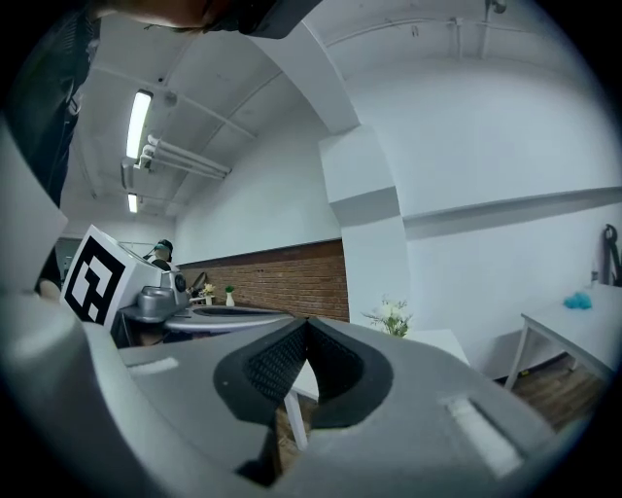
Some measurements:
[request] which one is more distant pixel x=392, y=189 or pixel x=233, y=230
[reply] pixel x=233, y=230
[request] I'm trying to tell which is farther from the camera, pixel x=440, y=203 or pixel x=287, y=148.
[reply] pixel x=287, y=148
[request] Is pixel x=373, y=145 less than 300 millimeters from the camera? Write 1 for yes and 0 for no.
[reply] 0
